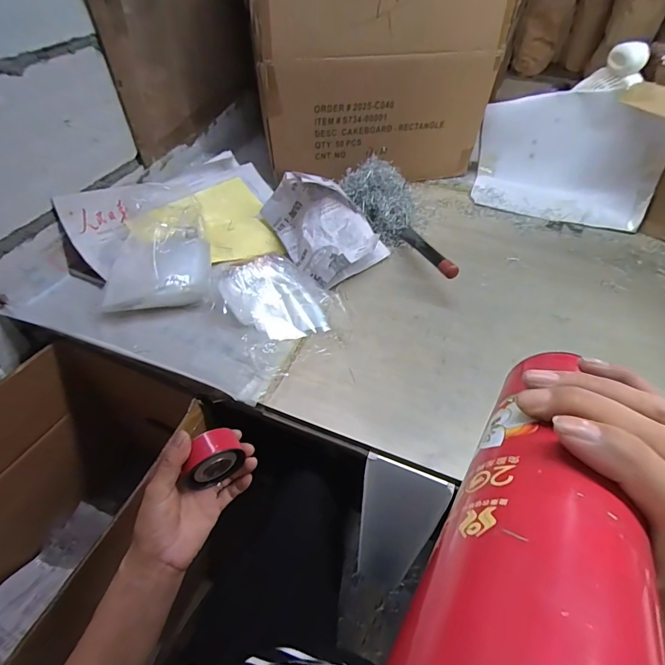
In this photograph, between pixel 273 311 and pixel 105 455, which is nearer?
pixel 273 311

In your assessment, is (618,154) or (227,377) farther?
(618,154)

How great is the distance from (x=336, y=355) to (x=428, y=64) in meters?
0.73

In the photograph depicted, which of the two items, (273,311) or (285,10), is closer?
(273,311)

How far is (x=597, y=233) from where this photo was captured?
90.9 cm

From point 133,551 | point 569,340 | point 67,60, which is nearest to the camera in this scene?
point 133,551

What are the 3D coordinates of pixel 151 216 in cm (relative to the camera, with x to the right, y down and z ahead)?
(-39.1, -25.1, 81.8)

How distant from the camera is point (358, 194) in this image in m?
0.84

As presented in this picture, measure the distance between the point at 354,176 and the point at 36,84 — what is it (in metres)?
0.61

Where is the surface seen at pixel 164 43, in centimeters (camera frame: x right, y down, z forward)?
(-38.8, -66.7, 87.4)

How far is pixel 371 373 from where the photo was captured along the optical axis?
2.024ft

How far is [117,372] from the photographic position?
0.75m

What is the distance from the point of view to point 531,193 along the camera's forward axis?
39.94 inches

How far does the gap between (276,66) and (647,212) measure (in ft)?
3.02

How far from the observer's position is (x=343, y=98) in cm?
90.6

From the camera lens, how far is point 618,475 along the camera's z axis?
0.12 meters

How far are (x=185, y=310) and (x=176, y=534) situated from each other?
0.41 metres

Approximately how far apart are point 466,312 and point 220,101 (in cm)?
93.9

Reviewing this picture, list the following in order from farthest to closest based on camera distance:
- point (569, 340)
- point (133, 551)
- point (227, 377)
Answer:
1. point (569, 340)
2. point (227, 377)
3. point (133, 551)

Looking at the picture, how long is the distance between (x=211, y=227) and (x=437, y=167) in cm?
65.5

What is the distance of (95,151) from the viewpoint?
2.979 feet

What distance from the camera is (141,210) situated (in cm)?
79.0

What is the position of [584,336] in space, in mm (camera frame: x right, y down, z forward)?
(453, 7, 681)
